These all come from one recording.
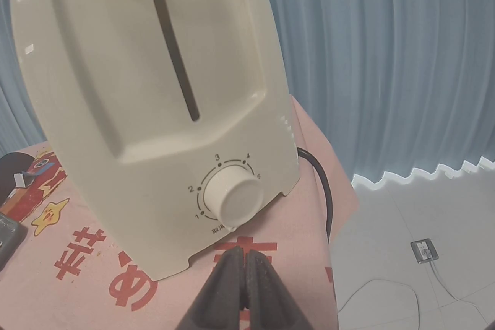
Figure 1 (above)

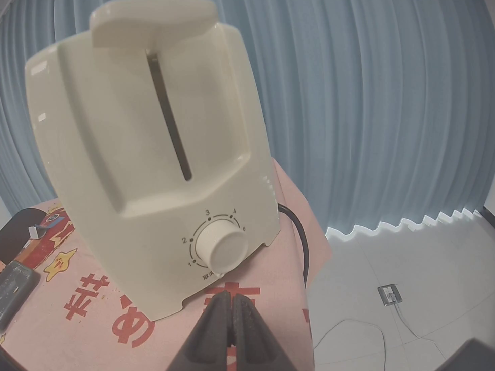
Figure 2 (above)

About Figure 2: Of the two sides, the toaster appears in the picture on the left.
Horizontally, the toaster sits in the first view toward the left.
